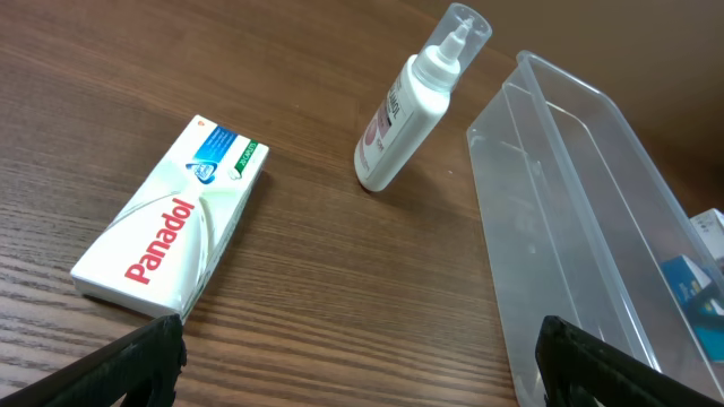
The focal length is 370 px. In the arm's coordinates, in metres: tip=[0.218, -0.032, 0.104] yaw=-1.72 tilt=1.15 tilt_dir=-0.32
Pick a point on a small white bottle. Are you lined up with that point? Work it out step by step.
Small white bottle: pixel (415, 103)
Going straight down, the gripper lands: below the picture
Offset right in the picture ≈ 0.048 m
Offset up in the picture ≈ 0.161 m
Picture right, in the arm's axes = (cos(yaw), sin(yaw)) = (cos(-1.72), sin(-1.72)) = (-0.149, -0.989)
Picture up, in the arm's axes = (-sin(yaw), cos(yaw)) = (0.989, -0.149)
Move = offset right * picture right + offset up * picture up = 0.048 * (-0.149, -0.989) + 0.161 * (0.989, -0.149) = (0.152, -0.071) m
Goal = tip + move = (0.218, -0.032) + (0.152, -0.071) = (0.370, -0.103) m
Length of the move = sqrt(0.152^2 + (-0.071)^2) = 0.168 m
Lined up (within 0.02 m)? 0.168 >= 0.02, so no
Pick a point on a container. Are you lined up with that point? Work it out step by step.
Container: pixel (586, 225)
Going straight down, the gripper lands: below the picture
Offset right in the picture ≈ 0.165 m
Offset up in the picture ≈ 0.100 m
Picture right, in the arm's axes = (cos(yaw), sin(yaw)) = (cos(-1.72), sin(-1.72)) = (-0.149, -0.989)
Picture up, in the arm's axes = (-sin(yaw), cos(yaw)) = (0.989, -0.149)
Move = offset right * picture right + offset up * picture up = 0.165 * (-0.149, -0.989) + 0.100 * (0.989, -0.149) = (0.074, -0.178) m
Goal = tip + move = (0.218, -0.032) + (0.074, -0.178) = (0.292, -0.210) m
Length of the move = sqrt(0.074^2 + (-0.178)^2) = 0.193 m
Lined up (within 0.02 m)? 0.193 >= 0.02, so no
